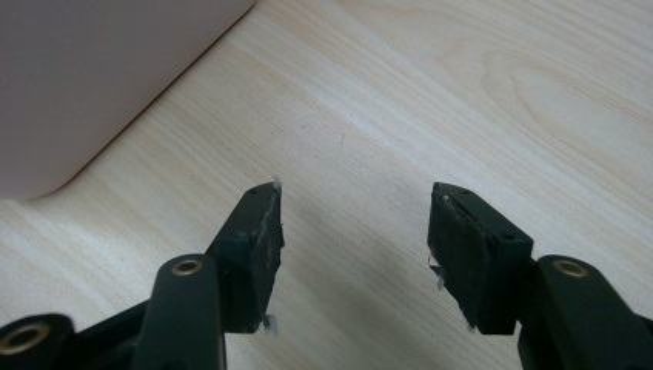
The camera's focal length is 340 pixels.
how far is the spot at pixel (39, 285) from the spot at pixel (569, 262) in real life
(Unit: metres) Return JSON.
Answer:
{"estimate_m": 0.159}
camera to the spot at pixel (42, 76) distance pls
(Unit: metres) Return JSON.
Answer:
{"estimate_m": 0.098}
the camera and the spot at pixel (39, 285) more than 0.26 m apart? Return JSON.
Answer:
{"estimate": false}
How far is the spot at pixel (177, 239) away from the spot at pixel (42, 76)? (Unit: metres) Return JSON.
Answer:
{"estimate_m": 0.065}
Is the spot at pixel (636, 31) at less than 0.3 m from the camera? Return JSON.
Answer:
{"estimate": true}
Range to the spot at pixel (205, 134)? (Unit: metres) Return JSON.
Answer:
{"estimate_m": 0.137}
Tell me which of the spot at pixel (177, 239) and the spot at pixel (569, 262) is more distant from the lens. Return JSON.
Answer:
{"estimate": "spot at pixel (177, 239)"}
